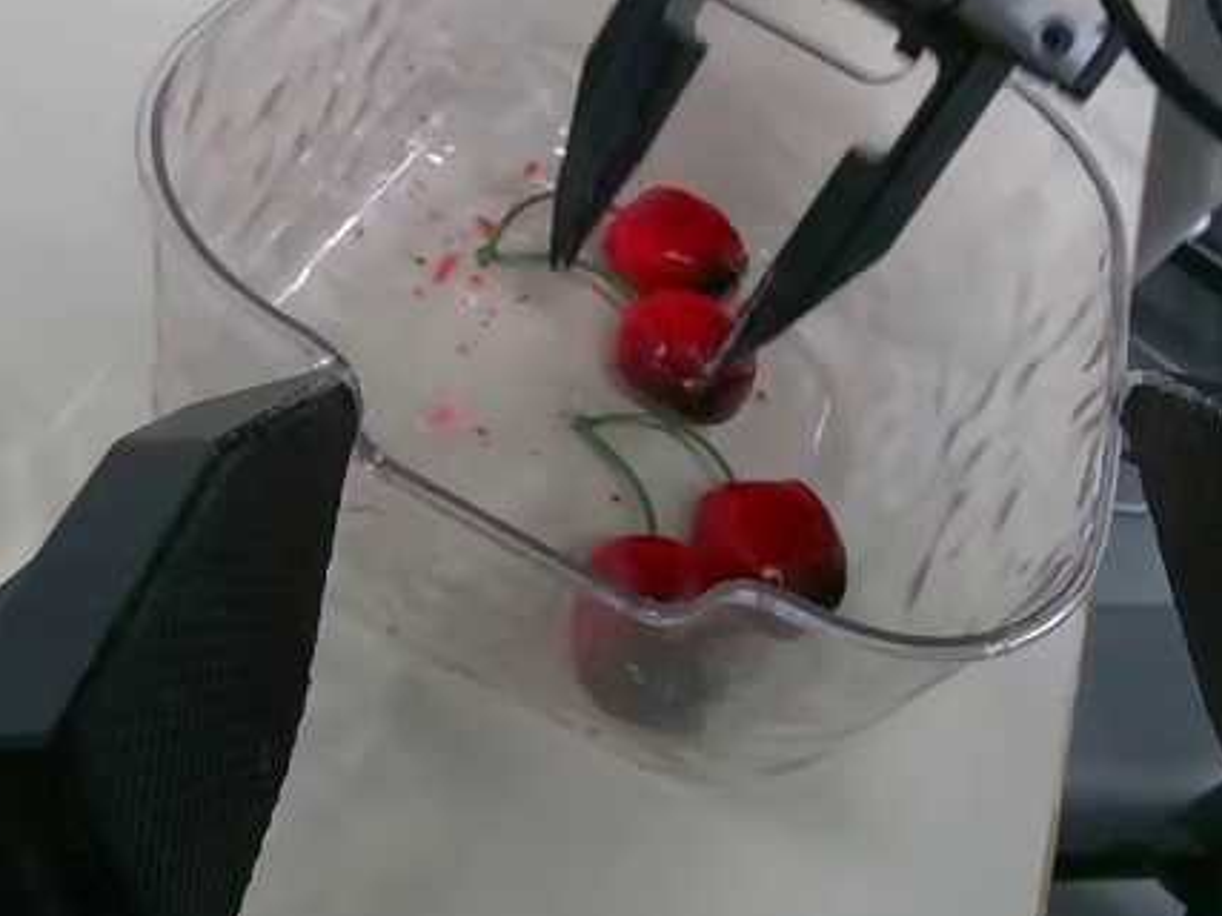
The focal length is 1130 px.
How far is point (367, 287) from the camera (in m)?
0.234
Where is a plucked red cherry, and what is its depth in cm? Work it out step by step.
Position in the image: (673, 239)
Edge pixels: (605, 240), (739, 240)
Apparent span = 739 - 605 = 134 px
True span ≈ 3.1 cm
Depth = focal length × true span / apparent span = 1130 × 3.1 / 134 = 26.1 cm
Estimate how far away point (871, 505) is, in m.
0.241
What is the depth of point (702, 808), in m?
0.188
